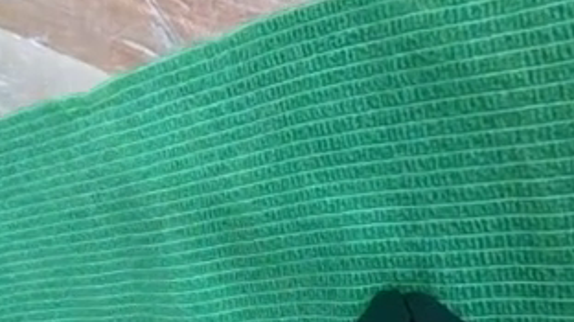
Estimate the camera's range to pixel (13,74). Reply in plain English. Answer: 13.9 cm or so.
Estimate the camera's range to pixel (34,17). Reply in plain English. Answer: 13.2 cm or so.
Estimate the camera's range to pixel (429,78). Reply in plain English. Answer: 9.1 cm or so.
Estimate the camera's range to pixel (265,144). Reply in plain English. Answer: 10.9 cm or so.
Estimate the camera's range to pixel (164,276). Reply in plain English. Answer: 13.0 cm or so.
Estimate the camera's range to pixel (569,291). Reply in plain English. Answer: 8.6 cm or so.
